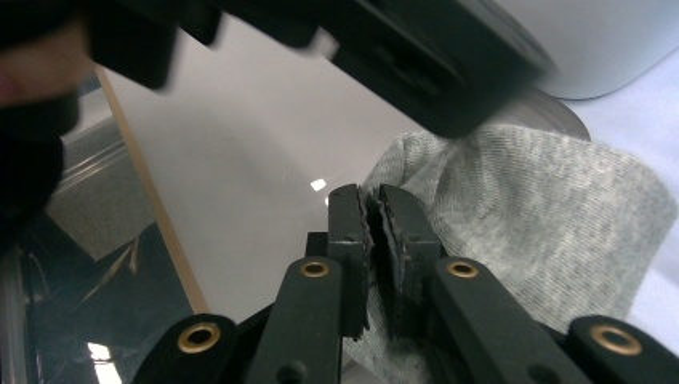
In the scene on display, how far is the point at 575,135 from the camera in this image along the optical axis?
0.14 meters

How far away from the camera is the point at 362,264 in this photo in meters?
0.07

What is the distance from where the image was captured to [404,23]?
0.06 metres

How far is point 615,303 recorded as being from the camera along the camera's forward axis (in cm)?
7.7

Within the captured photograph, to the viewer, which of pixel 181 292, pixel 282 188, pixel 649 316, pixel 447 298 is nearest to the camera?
pixel 447 298

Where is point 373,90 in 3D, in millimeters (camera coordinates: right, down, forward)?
(7, -21, 70)

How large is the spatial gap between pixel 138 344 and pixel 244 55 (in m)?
0.17

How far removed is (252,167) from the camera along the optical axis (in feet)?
0.54

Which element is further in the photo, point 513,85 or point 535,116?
point 535,116

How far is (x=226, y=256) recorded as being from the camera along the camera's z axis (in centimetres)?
14.0

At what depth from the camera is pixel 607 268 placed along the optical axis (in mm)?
76

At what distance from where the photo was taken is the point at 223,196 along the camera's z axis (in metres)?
0.16

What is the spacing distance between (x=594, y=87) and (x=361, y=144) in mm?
104

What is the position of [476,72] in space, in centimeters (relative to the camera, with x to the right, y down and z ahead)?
(2.5, -2.2, 6.3)

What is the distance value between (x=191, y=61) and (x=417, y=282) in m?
0.22

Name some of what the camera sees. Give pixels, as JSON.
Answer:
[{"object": "grey sock", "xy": [529, 208]}]

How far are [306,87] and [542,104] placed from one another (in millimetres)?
117

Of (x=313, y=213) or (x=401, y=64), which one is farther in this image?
(x=313, y=213)
